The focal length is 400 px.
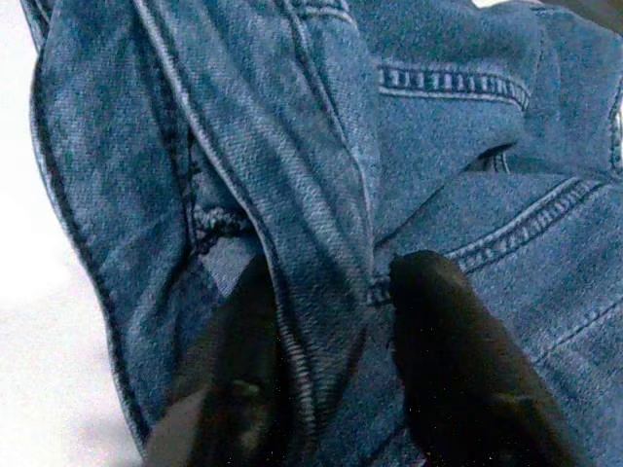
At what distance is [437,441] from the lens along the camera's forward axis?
66 mm

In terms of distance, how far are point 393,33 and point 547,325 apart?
0.320 ft

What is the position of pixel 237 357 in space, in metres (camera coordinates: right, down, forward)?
(-0.012, 0.020, 0.062)

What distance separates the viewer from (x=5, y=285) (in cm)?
9.3

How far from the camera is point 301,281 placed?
0.078 metres

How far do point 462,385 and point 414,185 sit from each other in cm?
6.9

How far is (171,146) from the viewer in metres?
0.097

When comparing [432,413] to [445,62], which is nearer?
[432,413]

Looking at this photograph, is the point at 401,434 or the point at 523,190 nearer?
the point at 401,434

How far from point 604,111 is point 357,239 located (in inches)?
7.70

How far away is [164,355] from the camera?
0.285 feet

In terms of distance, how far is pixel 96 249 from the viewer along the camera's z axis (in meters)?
0.088

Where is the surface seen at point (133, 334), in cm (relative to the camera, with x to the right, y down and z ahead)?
(-3.9, 2.3, 8.6)

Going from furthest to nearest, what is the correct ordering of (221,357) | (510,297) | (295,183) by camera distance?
(510,297), (295,183), (221,357)

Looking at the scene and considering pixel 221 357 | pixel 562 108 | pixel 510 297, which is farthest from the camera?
pixel 562 108

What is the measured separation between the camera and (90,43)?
9.3 cm

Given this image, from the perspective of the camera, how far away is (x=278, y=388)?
6.4cm

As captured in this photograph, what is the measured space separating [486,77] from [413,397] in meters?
0.119

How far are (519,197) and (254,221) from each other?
0.305 ft

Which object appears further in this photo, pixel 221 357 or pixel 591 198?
pixel 591 198

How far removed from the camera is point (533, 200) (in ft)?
0.420

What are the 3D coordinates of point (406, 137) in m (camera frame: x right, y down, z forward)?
(0.029, -0.028, 0.120)

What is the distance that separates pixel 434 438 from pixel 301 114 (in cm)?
7.1
